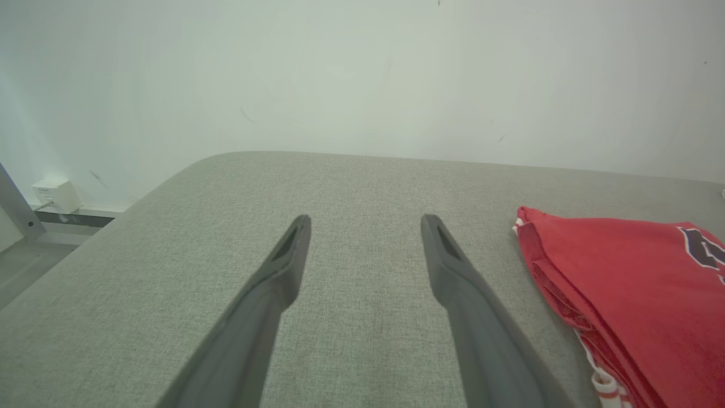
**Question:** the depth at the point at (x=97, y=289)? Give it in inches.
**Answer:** 8.9 in

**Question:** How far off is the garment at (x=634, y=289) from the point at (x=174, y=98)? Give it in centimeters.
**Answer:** 84.4 cm

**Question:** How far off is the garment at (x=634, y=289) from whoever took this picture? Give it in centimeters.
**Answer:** 20.9 cm

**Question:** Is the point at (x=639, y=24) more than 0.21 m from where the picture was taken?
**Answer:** Yes

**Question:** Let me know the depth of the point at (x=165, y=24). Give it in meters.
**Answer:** 0.541 m

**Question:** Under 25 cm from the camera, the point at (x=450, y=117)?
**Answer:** No

